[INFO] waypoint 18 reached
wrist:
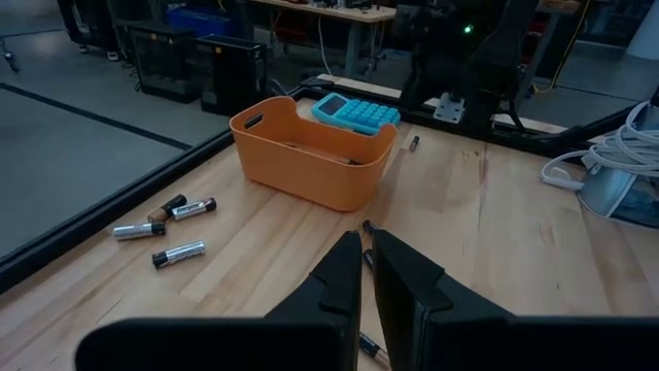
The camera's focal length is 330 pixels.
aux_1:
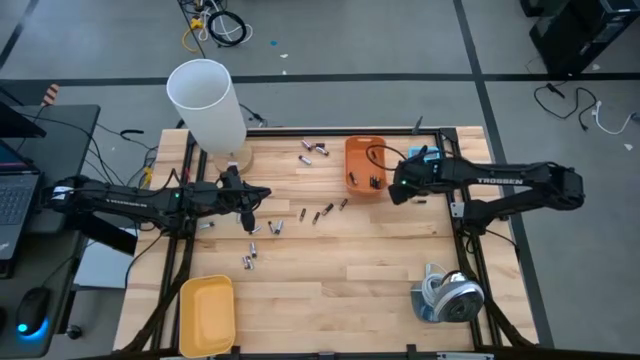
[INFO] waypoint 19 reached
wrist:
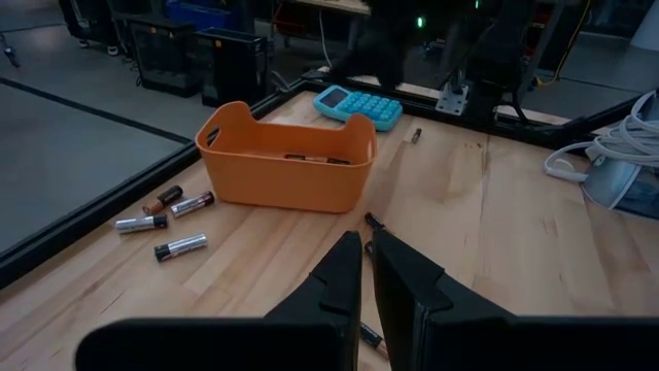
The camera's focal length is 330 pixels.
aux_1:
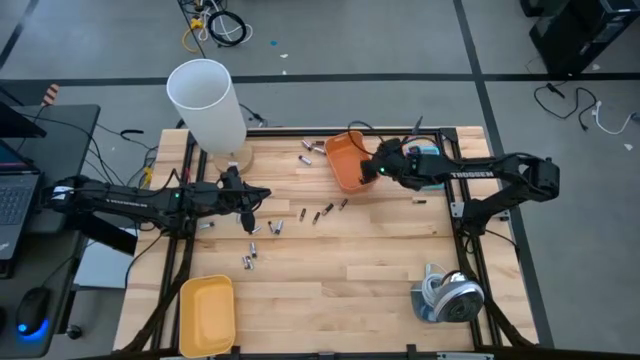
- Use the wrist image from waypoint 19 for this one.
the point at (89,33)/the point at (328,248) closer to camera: The point at (328,248)
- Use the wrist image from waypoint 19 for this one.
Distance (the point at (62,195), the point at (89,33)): 2.60 m
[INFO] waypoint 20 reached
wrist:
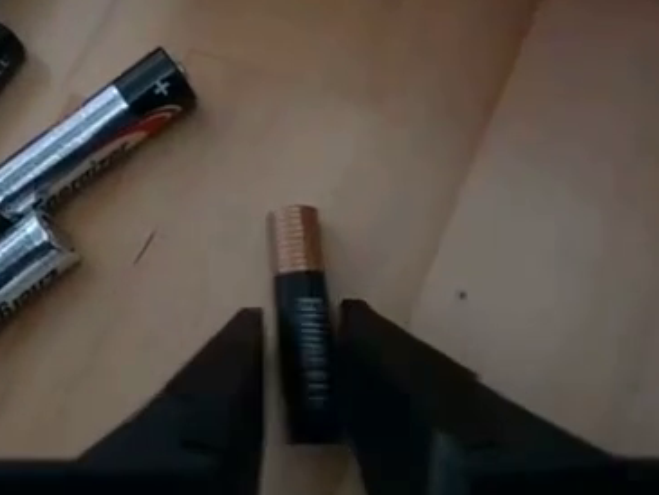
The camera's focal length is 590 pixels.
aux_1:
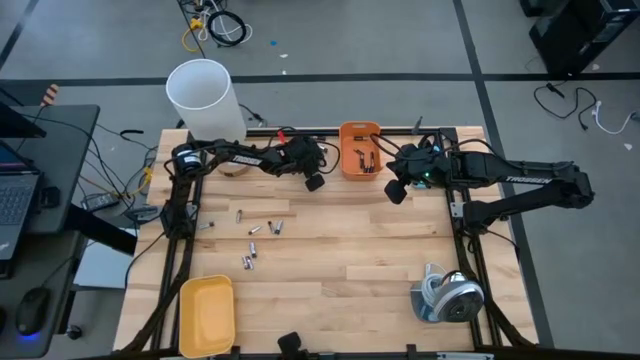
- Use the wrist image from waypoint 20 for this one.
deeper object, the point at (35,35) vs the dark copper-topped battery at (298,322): The point at (35,35)
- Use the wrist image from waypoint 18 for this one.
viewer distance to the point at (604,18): 4.96 m
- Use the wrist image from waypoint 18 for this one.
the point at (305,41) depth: 3.39 m
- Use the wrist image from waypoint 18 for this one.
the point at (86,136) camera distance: 2.16 m
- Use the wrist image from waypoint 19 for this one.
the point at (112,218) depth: 0.37 m
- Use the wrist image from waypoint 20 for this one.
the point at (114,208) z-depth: 0.12 m
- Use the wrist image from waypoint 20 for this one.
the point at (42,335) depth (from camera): 0.11 m
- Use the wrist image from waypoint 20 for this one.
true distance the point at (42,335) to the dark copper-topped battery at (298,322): 0.05 m
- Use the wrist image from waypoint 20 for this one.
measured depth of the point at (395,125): 0.12 m
